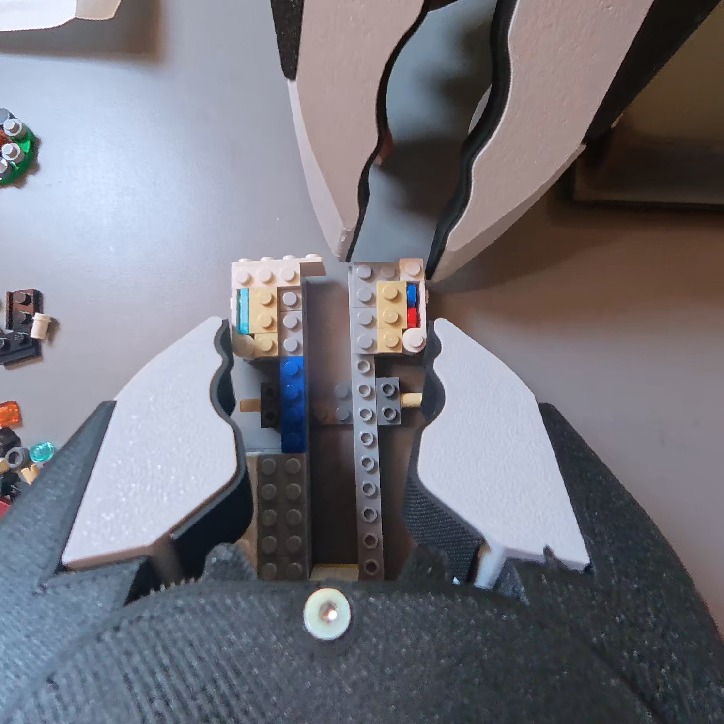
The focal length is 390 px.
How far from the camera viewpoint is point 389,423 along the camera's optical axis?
135 mm

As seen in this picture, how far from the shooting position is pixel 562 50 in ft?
0.287

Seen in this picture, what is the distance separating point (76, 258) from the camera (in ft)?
0.497

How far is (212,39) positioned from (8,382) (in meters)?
0.170

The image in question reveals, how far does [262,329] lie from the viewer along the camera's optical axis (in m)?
0.130

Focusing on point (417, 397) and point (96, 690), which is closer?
point (96, 690)

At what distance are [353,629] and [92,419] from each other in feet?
0.222

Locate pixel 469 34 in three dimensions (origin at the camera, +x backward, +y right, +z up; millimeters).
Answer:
(-162, 44, 137)

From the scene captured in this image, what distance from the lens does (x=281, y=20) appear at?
8.6 centimetres

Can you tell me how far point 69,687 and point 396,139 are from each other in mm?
178

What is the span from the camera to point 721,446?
147mm

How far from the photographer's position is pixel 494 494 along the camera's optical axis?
0.239ft

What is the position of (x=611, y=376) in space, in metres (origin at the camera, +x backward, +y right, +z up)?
(-0.149, 0.089, -0.005)

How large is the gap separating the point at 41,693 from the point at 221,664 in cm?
1.9

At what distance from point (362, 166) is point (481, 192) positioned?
3.3cm

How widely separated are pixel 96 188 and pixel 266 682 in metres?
0.186

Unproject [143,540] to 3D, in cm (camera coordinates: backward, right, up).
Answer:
(-6.0, -3.5, -2.8)

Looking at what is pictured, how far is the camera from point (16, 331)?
0.145 meters

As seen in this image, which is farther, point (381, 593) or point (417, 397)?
point (417, 397)

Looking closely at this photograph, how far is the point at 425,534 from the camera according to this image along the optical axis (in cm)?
7.7
